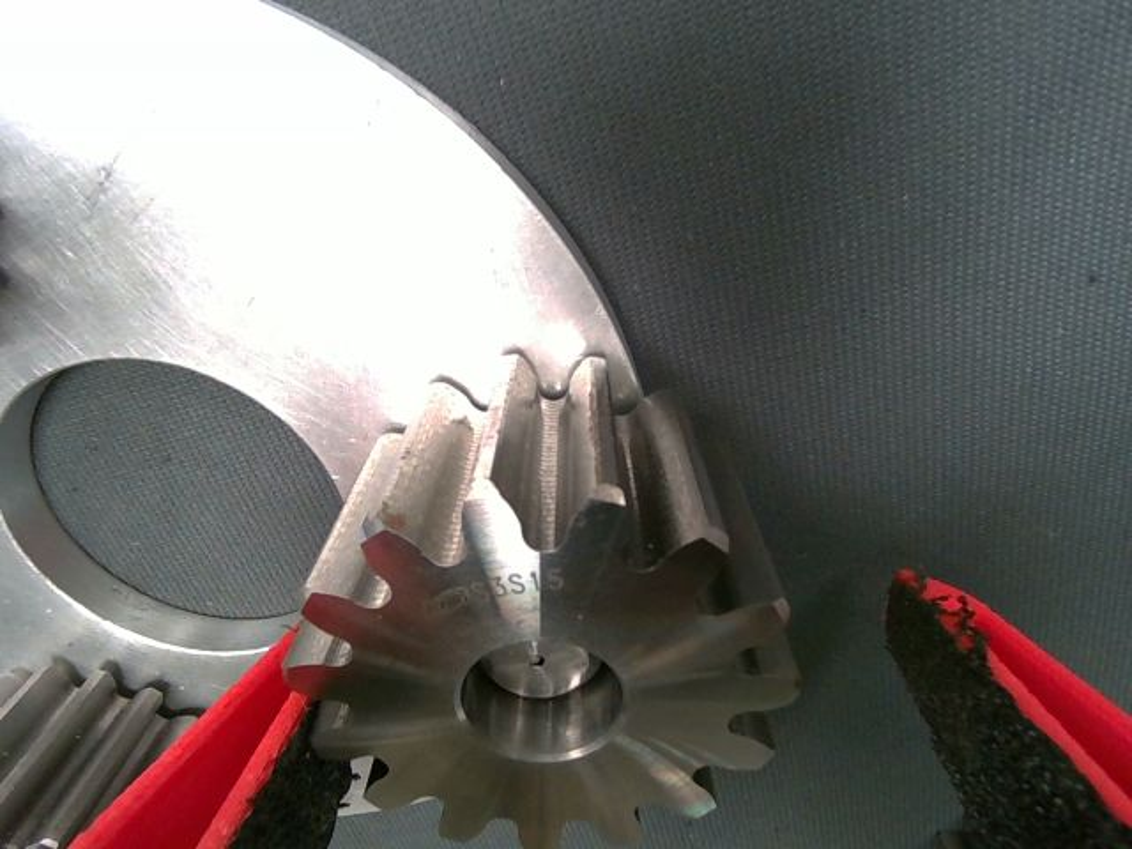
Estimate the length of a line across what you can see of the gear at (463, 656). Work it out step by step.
Physical span: about 4.8 cm
Endpoints: (315, 737), (719, 518)
Apparent span = sqrt((719 - 315)^2 + (737 - 518)^2) = 460 px
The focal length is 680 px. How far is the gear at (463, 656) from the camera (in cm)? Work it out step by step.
Distance from the camera = focal length * physical span / apparent span = 680 * 4.8 / 460 = 7.1 cm
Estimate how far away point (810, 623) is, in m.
0.108
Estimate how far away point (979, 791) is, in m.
0.076
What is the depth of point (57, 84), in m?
0.069
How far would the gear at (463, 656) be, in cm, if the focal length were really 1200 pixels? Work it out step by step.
Distance from the camera = focal length * physical span / apparent span = 1200 * 4.8 / 460 = 12.5 cm
